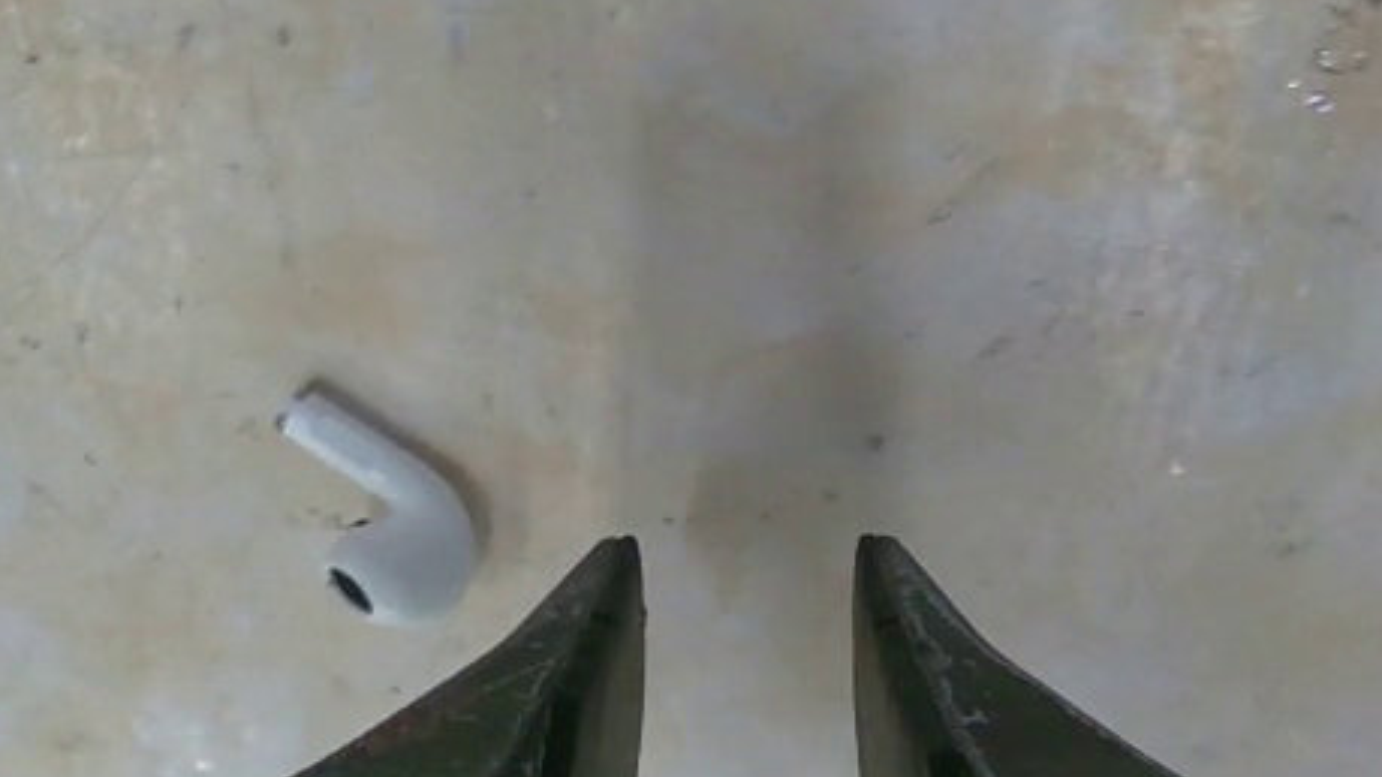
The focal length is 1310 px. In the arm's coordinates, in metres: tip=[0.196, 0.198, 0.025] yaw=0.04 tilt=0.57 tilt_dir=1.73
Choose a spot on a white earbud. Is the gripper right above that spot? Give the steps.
White earbud: at (404, 561)
Where the gripper would land: (758, 514)
Offset right in the image ≈ -0.045 m
Offset up in the image ≈ -0.007 m
Image right, in the arm's axes = (cos(yaw), sin(yaw)) = (cos(0.04), sin(0.04)) = (0.999, 0.040)
Image up, in the arm's axes = (-sin(yaw), cos(yaw)) = (-0.040, 0.999)
Move = offset right × image right + offset up × image up = -0.045 × (0.999, 0.040) + (-0.007) × (-0.040, 0.999) = (-0.045, -0.009) m
New position = tip + move = (0.196, 0.198) + (-0.045, -0.009) = (0.151, 0.189) m
Length of the move = √((-0.045)² + (-0.009)²) = 0.046 m
Lined up (within 0.02 m)? 0.046 ≥ 0.02, so no
